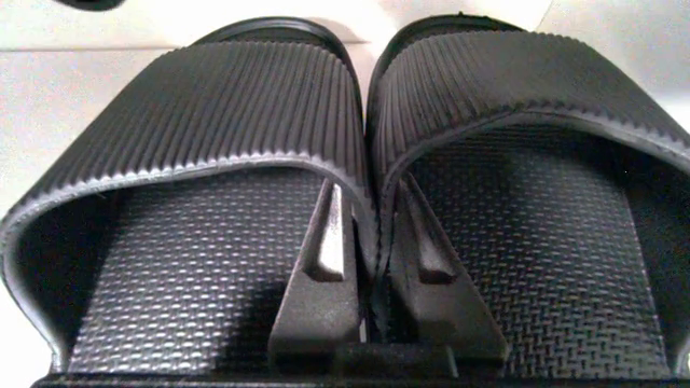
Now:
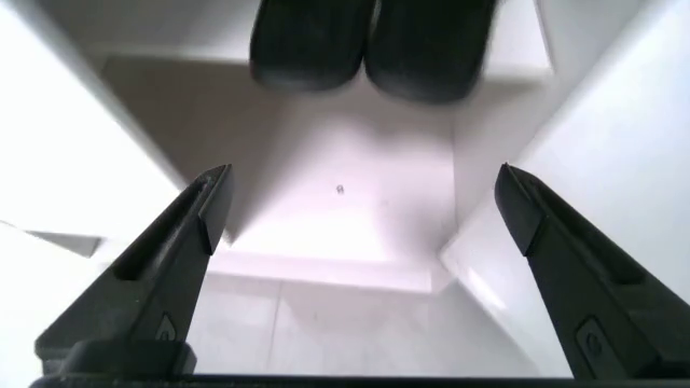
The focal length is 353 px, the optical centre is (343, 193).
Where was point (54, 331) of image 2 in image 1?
on the gripper
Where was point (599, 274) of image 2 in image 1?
on the gripper
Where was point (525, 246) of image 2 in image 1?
on the gripper
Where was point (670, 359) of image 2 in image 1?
on the gripper
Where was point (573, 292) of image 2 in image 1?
on the gripper
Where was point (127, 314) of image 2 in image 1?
on the gripper
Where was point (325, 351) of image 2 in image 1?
out of view
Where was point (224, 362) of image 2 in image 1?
out of view
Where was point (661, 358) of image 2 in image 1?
on the gripper
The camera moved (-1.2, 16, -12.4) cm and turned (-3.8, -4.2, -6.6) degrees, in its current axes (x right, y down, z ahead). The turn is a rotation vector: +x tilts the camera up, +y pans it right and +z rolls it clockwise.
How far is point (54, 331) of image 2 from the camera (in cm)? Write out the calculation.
In image 1: it moves with the camera, so can't triangulate
Depth by eye ~ 6.4 cm
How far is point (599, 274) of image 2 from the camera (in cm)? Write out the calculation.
In image 1: it moves with the camera, so can't triangulate
Depth by eye ~ 7.8 cm
